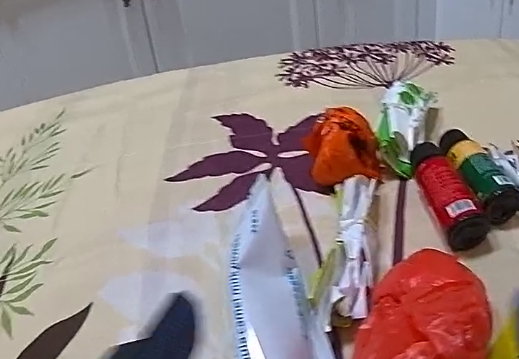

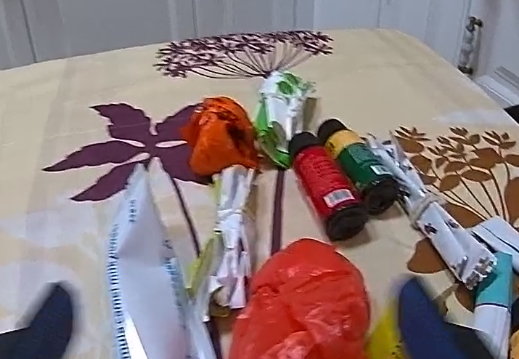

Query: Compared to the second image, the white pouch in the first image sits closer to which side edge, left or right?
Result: right
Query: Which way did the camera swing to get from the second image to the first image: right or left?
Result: left
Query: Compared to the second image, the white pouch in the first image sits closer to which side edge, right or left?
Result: right
